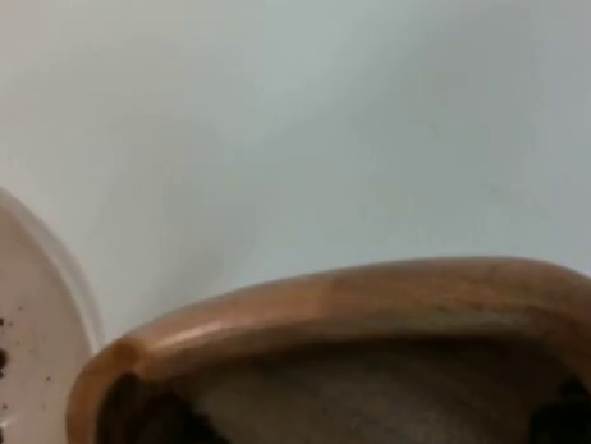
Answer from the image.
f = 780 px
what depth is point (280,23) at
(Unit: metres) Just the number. 0.402
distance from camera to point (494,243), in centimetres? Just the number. 38.0
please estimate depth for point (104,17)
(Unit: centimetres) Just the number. 40.7
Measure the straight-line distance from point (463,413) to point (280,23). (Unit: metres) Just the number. 0.299
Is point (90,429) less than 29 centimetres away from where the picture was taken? yes
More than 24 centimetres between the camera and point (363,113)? yes
